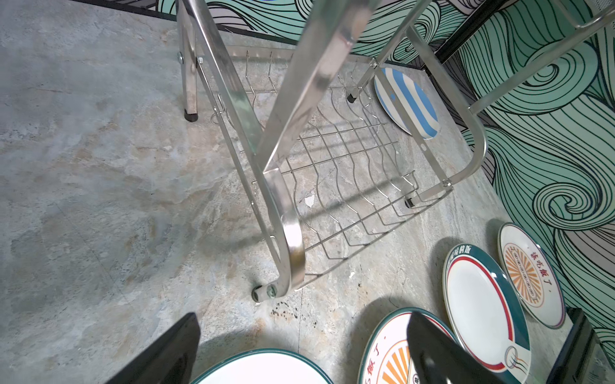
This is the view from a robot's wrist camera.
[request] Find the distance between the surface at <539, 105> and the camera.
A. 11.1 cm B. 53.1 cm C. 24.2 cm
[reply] B. 53.1 cm
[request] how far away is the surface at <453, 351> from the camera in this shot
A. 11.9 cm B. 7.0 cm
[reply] B. 7.0 cm
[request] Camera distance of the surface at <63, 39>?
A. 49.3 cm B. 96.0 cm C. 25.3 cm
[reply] C. 25.3 cm
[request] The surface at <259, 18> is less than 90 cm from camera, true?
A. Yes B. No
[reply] A. Yes
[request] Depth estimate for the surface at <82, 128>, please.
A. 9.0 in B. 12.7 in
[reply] A. 9.0 in
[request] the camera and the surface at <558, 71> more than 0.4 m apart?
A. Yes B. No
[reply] A. Yes
